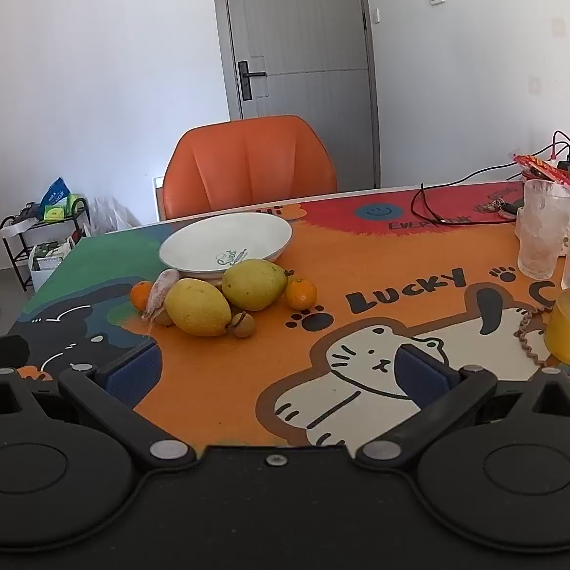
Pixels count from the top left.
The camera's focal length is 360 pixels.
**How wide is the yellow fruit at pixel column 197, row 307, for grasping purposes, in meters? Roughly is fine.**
Around 0.08 m across.

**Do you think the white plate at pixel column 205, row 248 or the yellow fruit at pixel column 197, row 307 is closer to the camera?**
Pretty sure it's the yellow fruit.

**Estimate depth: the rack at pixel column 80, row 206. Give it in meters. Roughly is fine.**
About 1.99 m.

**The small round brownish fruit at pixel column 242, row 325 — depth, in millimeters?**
Its depth is about 383 mm.

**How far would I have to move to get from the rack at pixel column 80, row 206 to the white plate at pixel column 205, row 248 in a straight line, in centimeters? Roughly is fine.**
approx 180 cm

